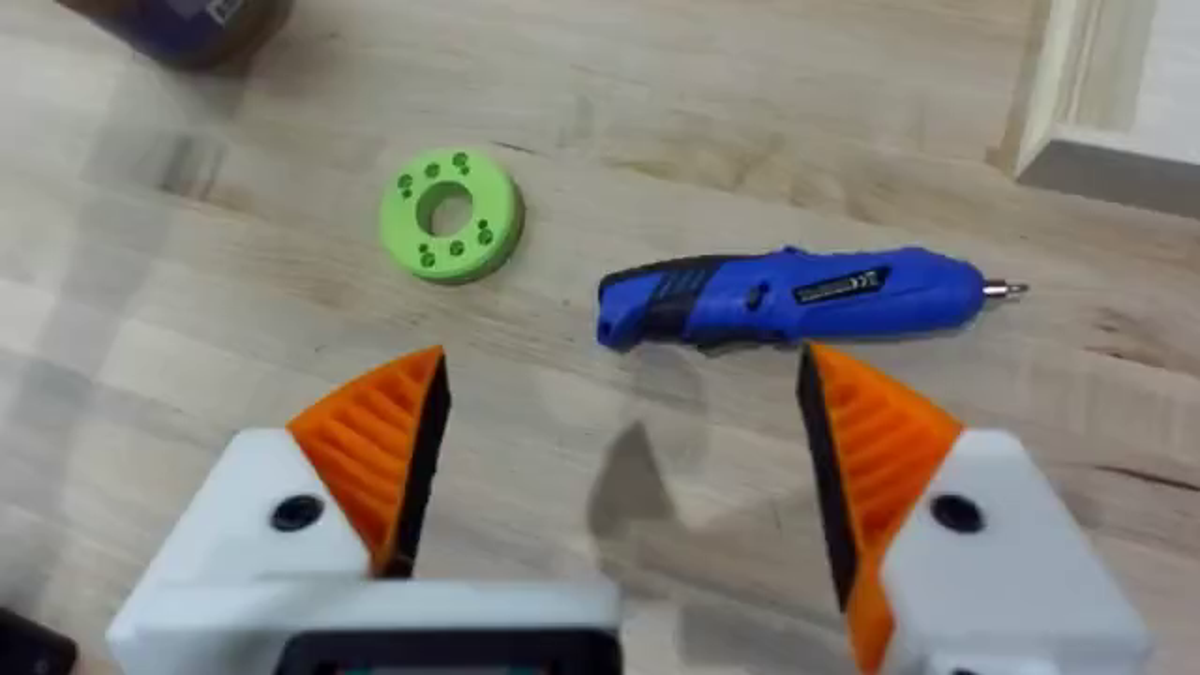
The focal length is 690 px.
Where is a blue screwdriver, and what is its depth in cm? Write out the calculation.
Position in the image: (790, 297)
Endpoints: (600, 309), (1003, 280)
Apparent span = √((1003 - 600)² + (309 - 280)²) = 404 px
True span ≈ 21.6 cm
Distance from the camera = focal length · true span / apparent span = 690 · 21.6 / 404 = 36.9 cm
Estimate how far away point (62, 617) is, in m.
0.429
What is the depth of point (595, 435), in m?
0.400
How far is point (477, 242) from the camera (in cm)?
42.0
